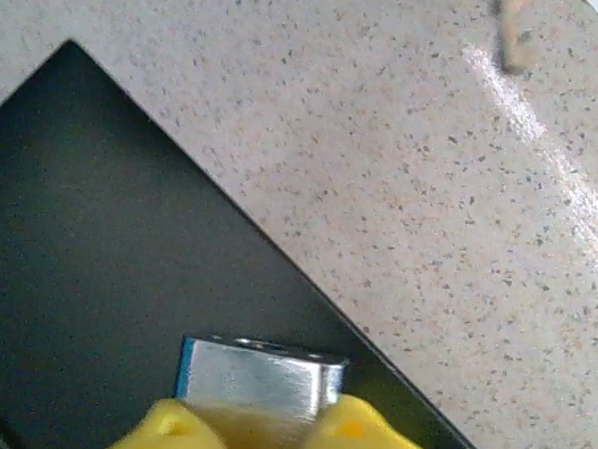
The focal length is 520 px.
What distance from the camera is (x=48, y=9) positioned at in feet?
1.068

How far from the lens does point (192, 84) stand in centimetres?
30.5

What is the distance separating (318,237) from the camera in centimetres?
28.2

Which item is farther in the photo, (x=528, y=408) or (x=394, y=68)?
(x=394, y=68)

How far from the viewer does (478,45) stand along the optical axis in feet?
0.955

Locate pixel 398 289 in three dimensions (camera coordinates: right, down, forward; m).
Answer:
(0.051, 0.034, 0.273)

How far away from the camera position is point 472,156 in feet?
0.922

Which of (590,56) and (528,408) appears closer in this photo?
(528,408)

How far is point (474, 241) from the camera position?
273 millimetres

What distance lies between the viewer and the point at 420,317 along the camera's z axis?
269 millimetres

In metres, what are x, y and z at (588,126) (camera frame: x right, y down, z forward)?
(0.147, -0.050, 0.277)

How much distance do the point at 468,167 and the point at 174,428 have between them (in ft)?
0.774

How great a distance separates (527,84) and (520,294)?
0.364 feet

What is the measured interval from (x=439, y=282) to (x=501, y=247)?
0.036m

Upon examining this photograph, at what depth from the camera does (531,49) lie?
28.7 cm

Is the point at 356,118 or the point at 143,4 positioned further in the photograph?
the point at 143,4

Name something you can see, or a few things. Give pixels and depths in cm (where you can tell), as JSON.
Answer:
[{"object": "padlock", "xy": [260, 376], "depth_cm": 10.1}, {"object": "black box", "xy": [59, 241]}]
